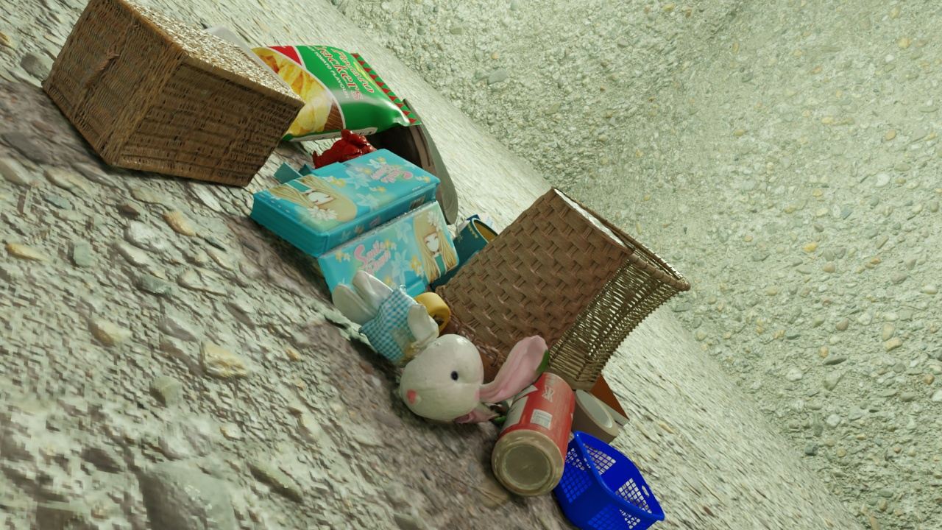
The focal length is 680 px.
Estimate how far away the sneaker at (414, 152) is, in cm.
103.3
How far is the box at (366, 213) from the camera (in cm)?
74.3
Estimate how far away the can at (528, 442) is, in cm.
68.6
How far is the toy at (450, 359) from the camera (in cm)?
61.5
